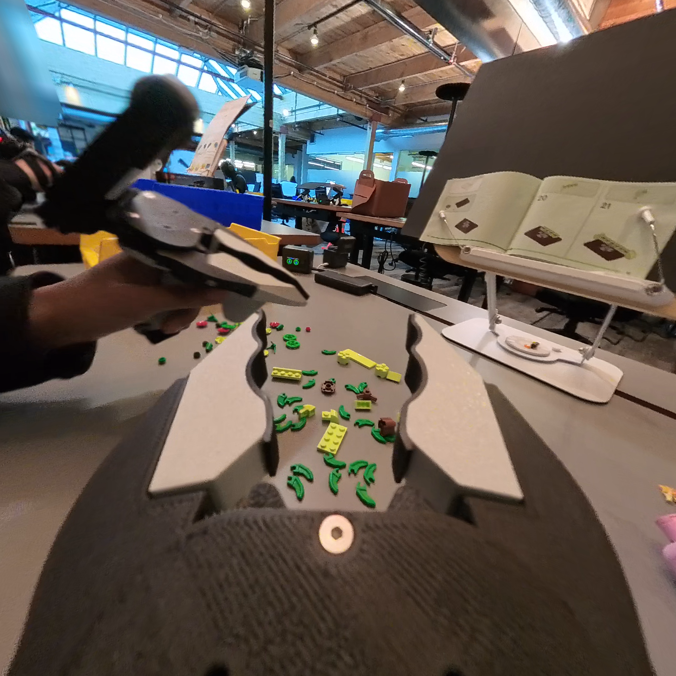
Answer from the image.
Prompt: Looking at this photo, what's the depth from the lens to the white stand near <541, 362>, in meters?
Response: The camera is 0.415 meters from the white stand near <541, 362>.

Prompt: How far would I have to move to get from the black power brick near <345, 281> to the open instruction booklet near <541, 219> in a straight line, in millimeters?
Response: The distance is about 366 millimeters.

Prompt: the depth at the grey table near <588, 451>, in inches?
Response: Maybe 10.5 inches.

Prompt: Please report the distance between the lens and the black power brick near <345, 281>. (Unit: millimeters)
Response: 629 millimeters, roughly.

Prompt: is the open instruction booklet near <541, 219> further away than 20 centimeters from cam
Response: yep

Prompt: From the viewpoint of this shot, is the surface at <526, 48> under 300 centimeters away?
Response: nope

